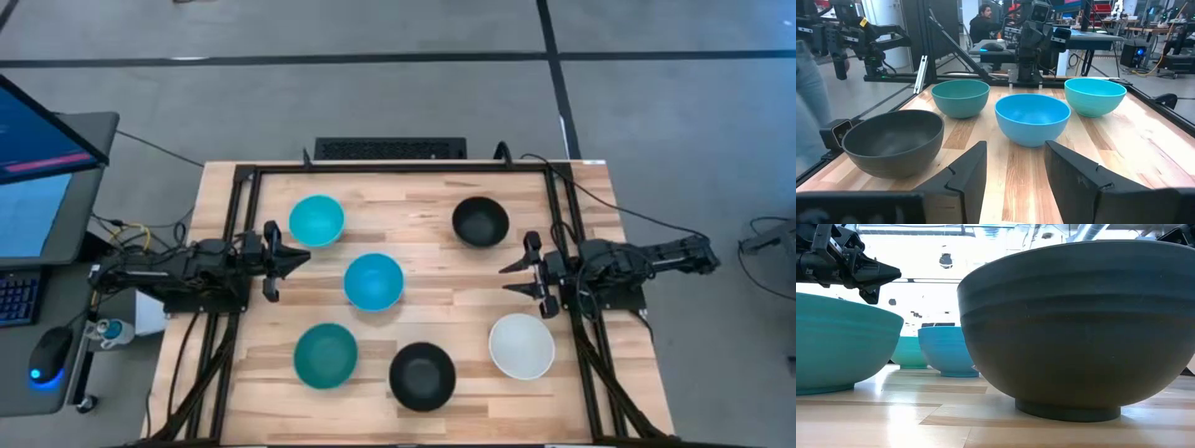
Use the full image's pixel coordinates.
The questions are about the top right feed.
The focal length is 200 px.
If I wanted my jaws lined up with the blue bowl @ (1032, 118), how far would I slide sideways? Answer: Right: 7.5 centimetres
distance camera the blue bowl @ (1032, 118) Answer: Approximately 47.8 centimetres
